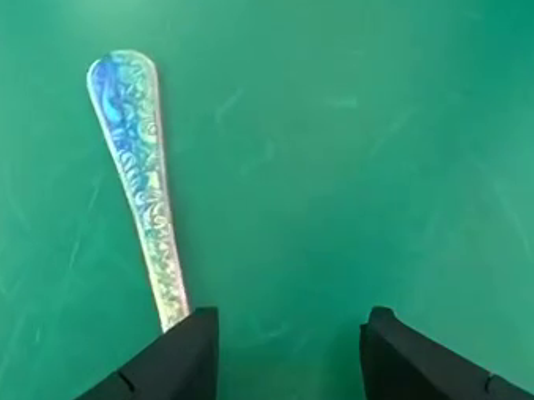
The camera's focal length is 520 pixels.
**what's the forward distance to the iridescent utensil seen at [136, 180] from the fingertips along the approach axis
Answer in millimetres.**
18 millimetres

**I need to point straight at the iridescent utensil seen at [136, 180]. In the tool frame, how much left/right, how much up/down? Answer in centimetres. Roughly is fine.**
3 centimetres to the left, then 3 centimetres up

